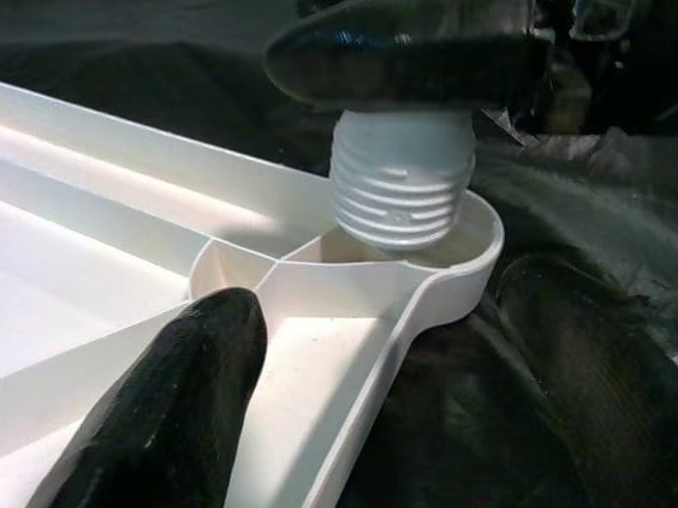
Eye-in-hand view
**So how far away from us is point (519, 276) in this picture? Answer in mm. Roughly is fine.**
About 96 millimetres.

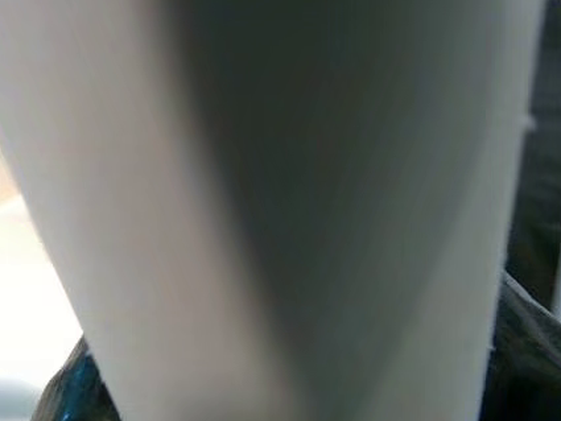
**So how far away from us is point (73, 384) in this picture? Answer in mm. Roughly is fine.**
About 64 millimetres.

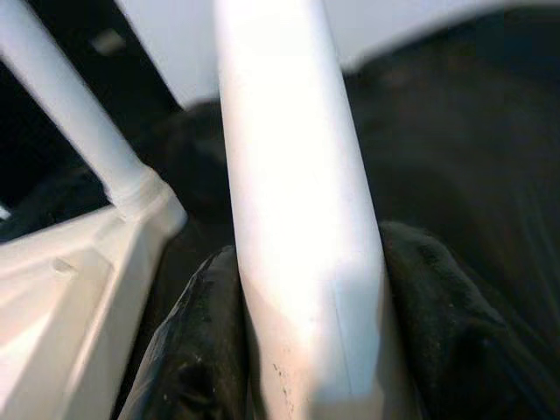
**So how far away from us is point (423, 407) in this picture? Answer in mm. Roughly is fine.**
About 65 millimetres.

